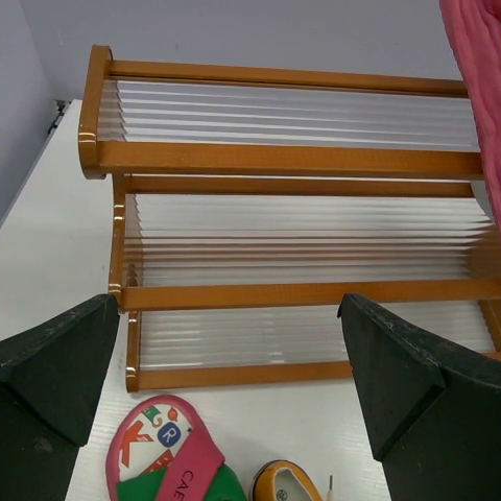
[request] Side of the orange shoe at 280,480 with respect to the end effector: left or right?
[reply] Right
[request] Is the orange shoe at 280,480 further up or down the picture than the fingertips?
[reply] Down
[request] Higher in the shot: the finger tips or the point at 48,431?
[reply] The finger tips
